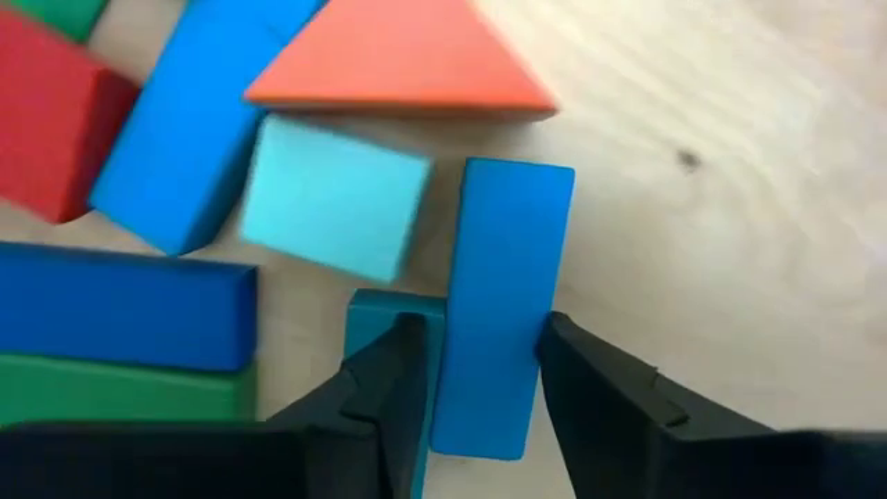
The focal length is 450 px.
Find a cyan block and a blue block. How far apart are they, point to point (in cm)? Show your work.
Cyan block: at (377, 305), depth ≈ 9.8 cm
Blue block: at (146, 312), depth ≈ 9.6 cm
Offset in the image plane ≈ 5.0 cm
Depth offset = 9.8 - 9.6 = 0.2 cm
Straight-line distance = sqrt(offset in the image plane^2 + depth offset^2) = sqrt(5.0^2 + 0.2^2) = 5.0 cm
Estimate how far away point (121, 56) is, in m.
0.10
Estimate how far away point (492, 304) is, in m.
0.10
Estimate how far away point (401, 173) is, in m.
0.09
